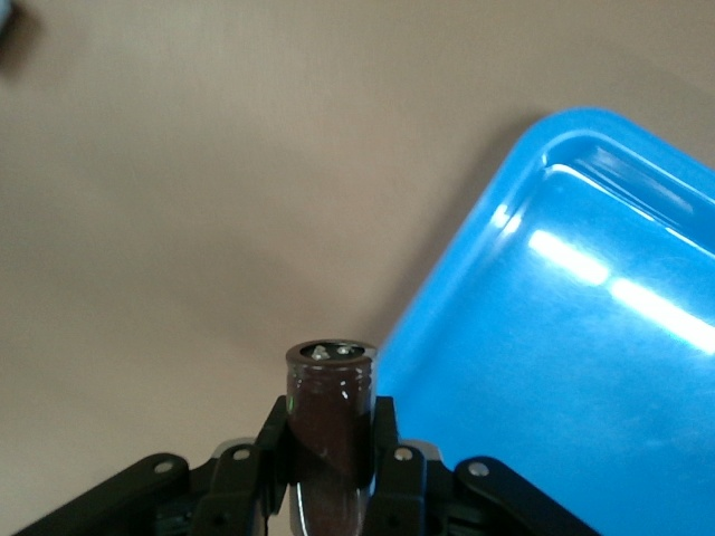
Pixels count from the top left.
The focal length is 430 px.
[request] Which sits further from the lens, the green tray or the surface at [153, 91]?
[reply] This image doesn't seem to have a green tray in it.
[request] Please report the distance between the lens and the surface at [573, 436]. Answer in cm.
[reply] Seen from the camera, the surface at [573, 436] lies at a depth of 26 centimeters.
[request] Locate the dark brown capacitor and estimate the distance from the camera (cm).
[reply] [331, 402], 12 centimeters
